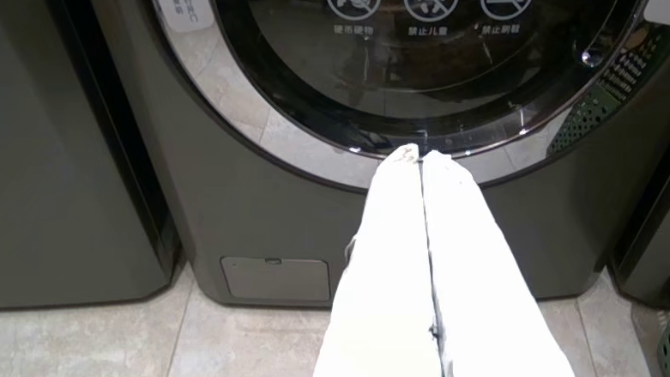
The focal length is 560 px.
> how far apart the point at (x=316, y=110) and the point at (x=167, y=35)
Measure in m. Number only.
0.172
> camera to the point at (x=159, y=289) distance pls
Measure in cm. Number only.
97.0
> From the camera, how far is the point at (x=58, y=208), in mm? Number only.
775
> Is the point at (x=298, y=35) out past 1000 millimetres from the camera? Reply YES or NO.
NO.
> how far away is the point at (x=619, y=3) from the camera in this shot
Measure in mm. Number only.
541
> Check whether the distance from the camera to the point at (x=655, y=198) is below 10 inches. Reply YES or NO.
NO.
